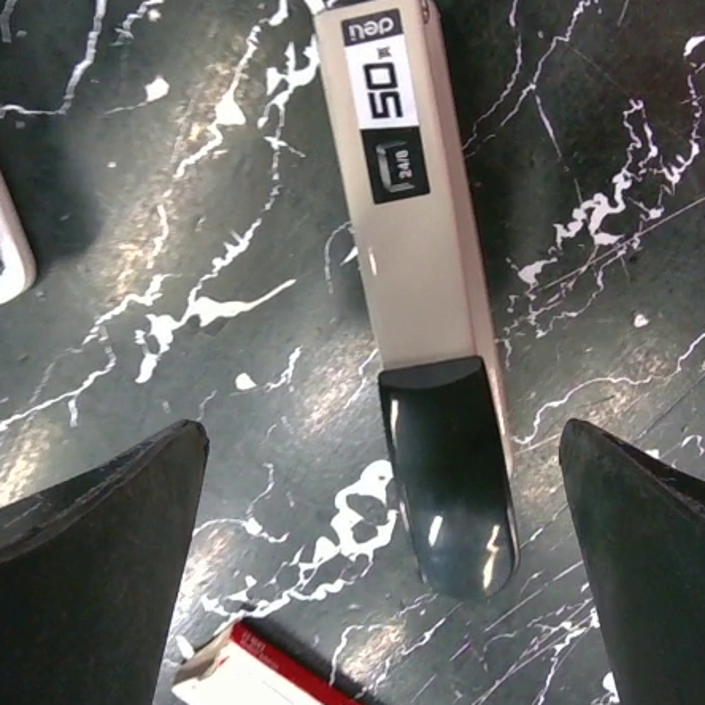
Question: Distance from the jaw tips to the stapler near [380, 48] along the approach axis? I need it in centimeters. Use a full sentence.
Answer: The remaining forward travel before the fingers are even with the stapler near [380, 48] is 6 cm.

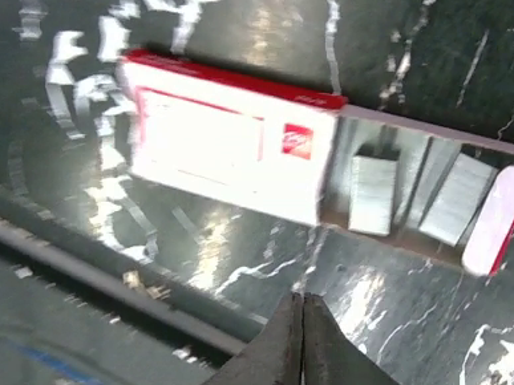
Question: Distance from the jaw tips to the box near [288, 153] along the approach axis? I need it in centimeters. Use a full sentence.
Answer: The remaining forward travel before the fingers are even with the box is 4 cm.

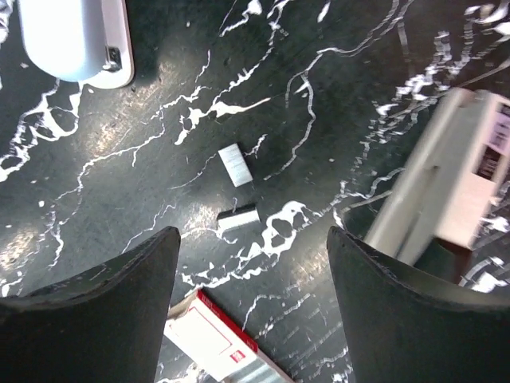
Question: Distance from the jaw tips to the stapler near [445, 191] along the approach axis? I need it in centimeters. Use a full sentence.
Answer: The remaining forward travel before the fingers are even with the stapler near [445, 191] is 3 cm.

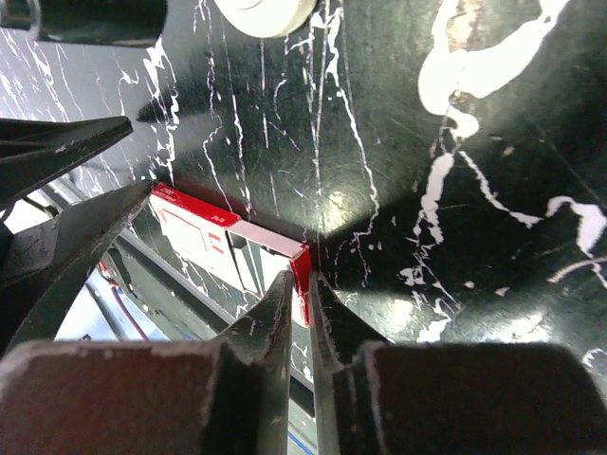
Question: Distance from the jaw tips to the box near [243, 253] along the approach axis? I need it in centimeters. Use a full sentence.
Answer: The remaining forward travel before the fingers are even with the box is 2 cm.

